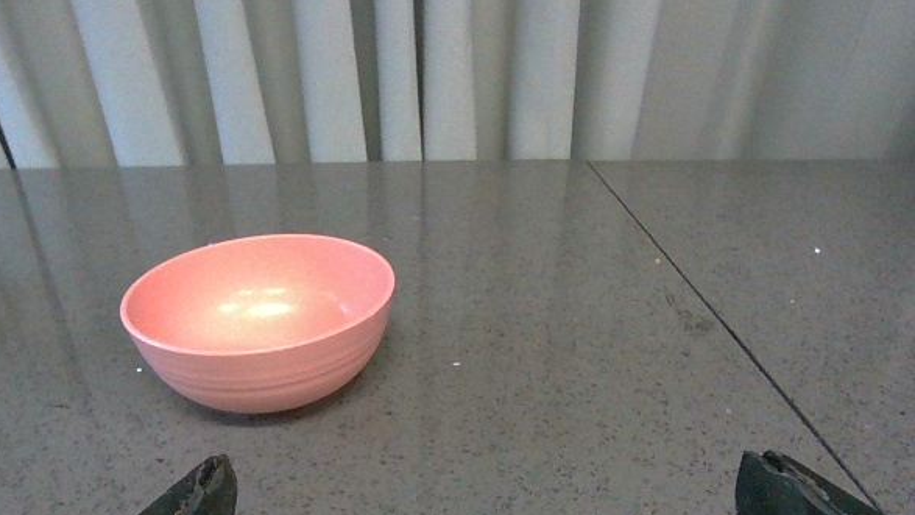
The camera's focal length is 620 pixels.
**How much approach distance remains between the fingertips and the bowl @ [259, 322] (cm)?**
Roughly 25.3 cm

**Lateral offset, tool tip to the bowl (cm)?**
10.5 cm left

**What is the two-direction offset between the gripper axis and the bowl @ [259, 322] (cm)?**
10.5 cm left, 11.6 cm down

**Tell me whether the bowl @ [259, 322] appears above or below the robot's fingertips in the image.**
Above

